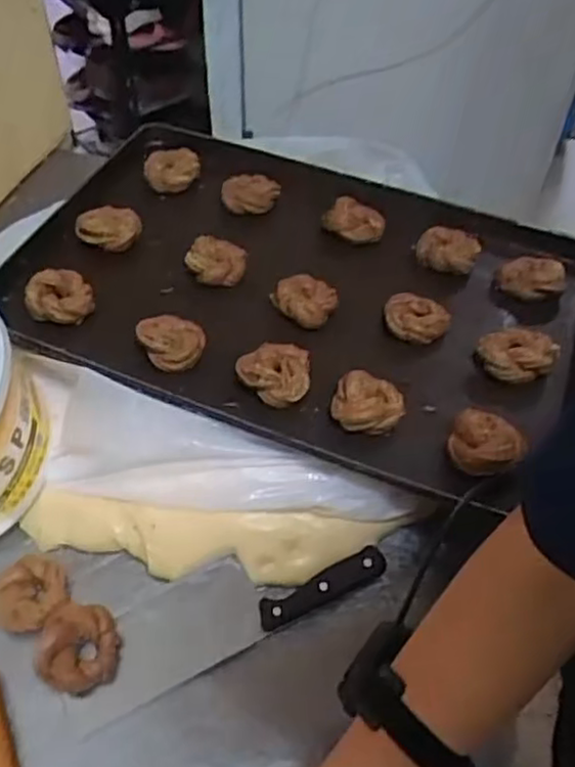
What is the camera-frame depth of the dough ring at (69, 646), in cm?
59.4
